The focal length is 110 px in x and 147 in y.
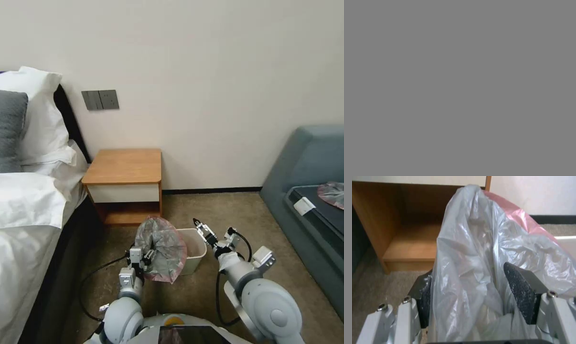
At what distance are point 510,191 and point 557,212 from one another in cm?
36.4

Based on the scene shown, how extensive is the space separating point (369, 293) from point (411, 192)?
1.309ft

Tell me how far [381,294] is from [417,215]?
1.125 ft

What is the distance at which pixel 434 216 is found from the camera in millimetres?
625

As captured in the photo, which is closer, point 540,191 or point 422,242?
point 422,242

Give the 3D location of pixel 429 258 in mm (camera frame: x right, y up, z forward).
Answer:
(-135, 8, 452)

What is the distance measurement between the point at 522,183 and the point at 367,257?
835mm

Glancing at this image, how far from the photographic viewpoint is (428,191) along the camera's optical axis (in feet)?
1.929

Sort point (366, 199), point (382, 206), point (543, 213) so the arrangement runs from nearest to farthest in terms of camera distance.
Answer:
point (366, 199) < point (382, 206) < point (543, 213)

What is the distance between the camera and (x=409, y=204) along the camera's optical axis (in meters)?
0.614

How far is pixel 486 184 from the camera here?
312 millimetres

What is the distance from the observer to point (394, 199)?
513mm

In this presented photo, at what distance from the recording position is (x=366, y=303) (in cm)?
39.7

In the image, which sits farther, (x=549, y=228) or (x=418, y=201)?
(x=549, y=228)

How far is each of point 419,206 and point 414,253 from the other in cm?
26.3

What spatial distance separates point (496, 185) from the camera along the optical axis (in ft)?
2.068

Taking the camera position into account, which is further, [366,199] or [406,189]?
[406,189]

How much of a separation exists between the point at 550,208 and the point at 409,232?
84.9cm

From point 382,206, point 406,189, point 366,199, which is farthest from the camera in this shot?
point 406,189

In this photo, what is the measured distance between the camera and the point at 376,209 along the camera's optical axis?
39.9cm

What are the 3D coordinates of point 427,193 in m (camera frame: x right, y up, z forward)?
(-0.192, 0.266, 0.589)

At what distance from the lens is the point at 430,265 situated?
18.54 inches

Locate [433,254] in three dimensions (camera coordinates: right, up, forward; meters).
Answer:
(-0.122, 0.019, 0.463)
